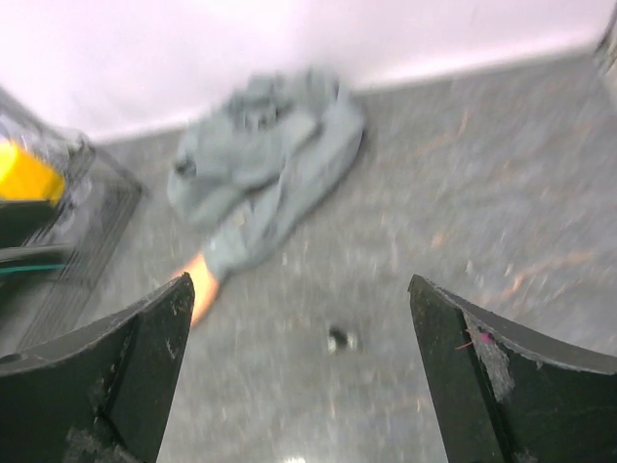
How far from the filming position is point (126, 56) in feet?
2.429

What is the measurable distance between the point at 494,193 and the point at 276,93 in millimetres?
421

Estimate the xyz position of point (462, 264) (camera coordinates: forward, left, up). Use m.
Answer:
(0.514, -0.207, -0.044)

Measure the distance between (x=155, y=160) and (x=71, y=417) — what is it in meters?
0.829

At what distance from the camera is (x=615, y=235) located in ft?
1.554

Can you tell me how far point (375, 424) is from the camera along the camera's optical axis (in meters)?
0.452

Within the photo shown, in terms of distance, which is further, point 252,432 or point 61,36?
point 61,36

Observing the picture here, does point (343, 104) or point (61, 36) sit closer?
point (343, 104)

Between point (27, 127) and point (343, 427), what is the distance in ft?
3.094

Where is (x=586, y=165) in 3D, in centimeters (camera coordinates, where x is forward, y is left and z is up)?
(52.9, -38.7, 9.2)

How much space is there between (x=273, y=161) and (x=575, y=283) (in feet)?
1.554

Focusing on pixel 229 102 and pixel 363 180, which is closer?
pixel 363 180

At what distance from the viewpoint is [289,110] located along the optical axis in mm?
710

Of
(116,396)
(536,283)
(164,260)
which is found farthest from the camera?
(164,260)

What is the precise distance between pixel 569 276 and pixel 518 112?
0.282 metres

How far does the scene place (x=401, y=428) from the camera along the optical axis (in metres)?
0.441

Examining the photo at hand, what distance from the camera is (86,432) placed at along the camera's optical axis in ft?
0.250

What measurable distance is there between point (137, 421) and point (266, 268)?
0.507 meters

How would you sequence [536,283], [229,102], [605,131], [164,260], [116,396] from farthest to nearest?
[229,102]
[164,260]
[605,131]
[536,283]
[116,396]

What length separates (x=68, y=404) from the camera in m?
0.071

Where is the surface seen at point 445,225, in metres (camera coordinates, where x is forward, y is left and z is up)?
(0.549, -0.197, 0.009)

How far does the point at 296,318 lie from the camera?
54.7cm

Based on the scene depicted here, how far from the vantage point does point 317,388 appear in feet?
1.614
